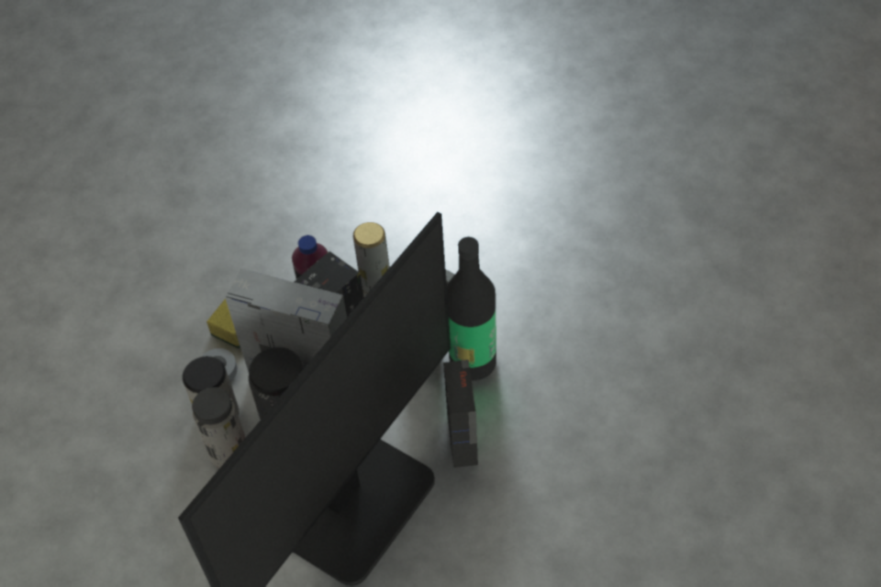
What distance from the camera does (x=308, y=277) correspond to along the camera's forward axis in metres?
1.951

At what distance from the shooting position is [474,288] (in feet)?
6.011

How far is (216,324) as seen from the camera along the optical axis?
2040 millimetres

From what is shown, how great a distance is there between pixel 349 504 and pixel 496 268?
496mm

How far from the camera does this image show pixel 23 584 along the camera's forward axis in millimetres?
1832

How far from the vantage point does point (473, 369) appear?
6.482ft

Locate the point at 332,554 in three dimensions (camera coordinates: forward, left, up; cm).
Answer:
(182.9, 15.6, -37.7)

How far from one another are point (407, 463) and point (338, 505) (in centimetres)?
12.9

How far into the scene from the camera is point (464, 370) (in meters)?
1.828

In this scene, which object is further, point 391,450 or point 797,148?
point 797,148

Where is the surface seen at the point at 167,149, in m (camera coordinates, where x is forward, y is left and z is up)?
(2.323, 0.501, 0.264)

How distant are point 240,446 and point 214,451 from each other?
0.418m

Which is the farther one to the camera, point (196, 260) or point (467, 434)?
point (196, 260)

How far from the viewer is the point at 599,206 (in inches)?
86.65

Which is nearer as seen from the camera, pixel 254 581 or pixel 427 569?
pixel 254 581

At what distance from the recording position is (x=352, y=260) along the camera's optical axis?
215.4 cm

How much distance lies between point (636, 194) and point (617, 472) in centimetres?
54.8
